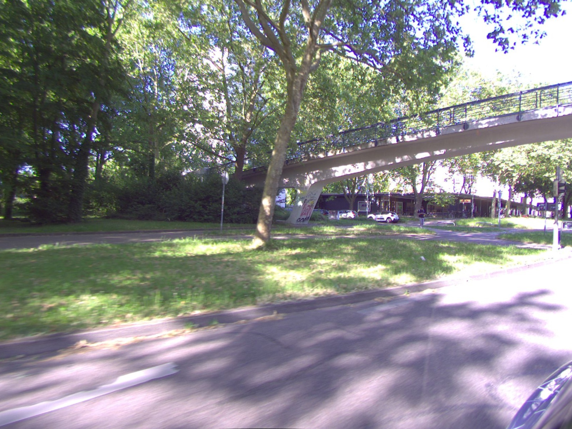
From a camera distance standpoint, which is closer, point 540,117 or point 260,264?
point 260,264

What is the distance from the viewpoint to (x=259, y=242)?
1125cm

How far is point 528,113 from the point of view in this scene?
15725mm

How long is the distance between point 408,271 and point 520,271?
384 centimetres

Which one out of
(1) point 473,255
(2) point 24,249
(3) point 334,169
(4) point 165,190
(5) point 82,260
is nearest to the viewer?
(5) point 82,260

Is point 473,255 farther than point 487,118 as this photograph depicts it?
No

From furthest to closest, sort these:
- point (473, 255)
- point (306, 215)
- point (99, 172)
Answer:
point (99, 172) → point (306, 215) → point (473, 255)

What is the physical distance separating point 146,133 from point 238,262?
58.3 feet

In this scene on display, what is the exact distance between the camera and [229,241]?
489 inches

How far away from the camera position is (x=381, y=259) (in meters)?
9.42

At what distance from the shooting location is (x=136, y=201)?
2528 centimetres

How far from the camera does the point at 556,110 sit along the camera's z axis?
1515 centimetres

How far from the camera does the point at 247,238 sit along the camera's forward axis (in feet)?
45.1

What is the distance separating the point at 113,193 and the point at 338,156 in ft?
54.3

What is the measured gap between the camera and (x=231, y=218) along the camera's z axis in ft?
74.3

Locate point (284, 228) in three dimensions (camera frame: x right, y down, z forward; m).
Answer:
(-0.10, 0.75, 19.80)

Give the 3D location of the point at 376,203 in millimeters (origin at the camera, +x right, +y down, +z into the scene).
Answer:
(15139, -1842, 60879)

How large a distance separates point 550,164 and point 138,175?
45.9 m

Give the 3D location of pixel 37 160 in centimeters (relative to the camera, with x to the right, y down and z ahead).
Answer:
(-1132, -234, 1541)

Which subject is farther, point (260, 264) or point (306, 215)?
point (306, 215)

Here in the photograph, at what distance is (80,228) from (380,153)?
16370 mm

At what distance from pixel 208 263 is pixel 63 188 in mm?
11746

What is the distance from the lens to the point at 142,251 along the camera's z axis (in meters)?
9.25
